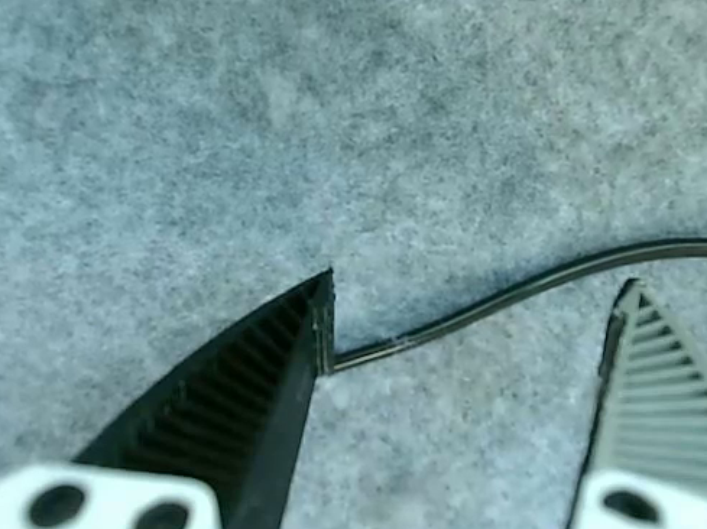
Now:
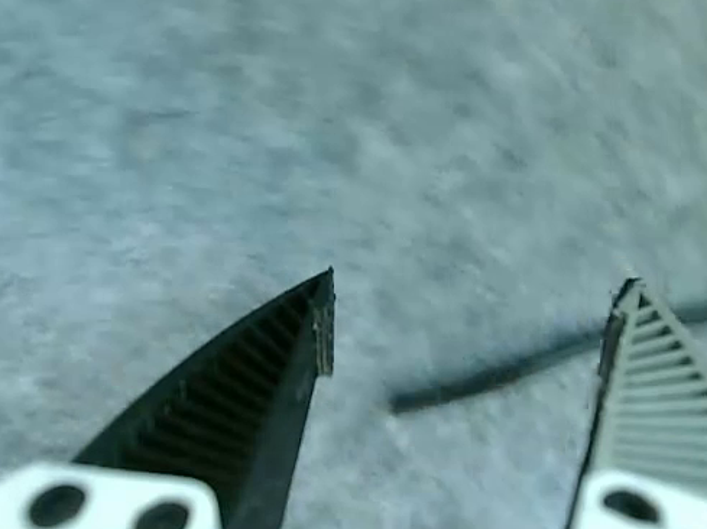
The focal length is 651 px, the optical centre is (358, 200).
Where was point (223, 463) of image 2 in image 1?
on the gripper
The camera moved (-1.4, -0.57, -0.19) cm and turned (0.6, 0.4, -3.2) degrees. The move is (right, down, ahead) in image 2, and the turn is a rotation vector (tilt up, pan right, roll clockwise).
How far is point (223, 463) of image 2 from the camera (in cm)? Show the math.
In image 1: it moves with the camera, so can't triangulate
Estimated depth ≈ 8.4 cm
